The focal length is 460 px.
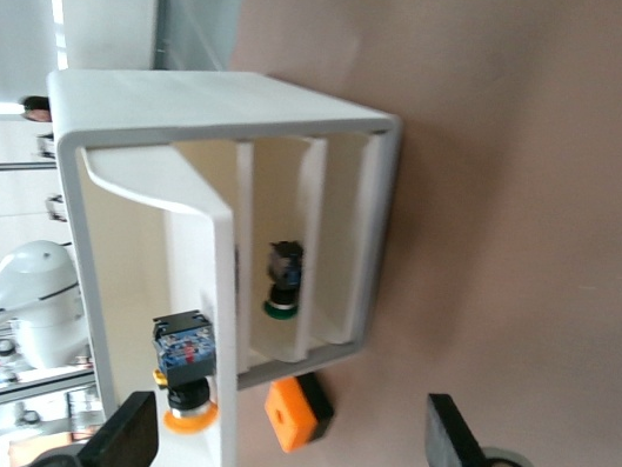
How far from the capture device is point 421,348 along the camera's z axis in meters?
0.456

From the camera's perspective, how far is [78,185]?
0.322 meters

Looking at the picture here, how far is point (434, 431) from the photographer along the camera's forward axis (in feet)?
0.448

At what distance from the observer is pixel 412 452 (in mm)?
488

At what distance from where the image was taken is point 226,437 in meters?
0.330

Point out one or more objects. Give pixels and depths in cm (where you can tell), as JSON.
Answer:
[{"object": "button", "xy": [184, 371]}, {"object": "cube", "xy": [298, 411], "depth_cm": 62.4}, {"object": "cabinet", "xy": [222, 101], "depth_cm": 43.9}]

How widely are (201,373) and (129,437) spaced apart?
22.8 centimetres

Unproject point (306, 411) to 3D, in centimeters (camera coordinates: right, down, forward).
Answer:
(-0.7, 24.7, 62.6)

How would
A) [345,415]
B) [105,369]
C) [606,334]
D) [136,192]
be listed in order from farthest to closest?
[345,415] → [105,369] → [606,334] → [136,192]

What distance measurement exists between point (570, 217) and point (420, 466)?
0.320m

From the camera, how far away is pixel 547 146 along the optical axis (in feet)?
1.034

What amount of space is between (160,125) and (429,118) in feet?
0.758

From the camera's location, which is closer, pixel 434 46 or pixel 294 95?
pixel 434 46

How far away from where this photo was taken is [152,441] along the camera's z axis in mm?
145

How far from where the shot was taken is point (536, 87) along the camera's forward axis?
318 millimetres

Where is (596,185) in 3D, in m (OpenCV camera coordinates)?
(0.184, -0.031, 0.288)

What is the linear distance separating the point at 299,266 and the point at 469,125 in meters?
0.204
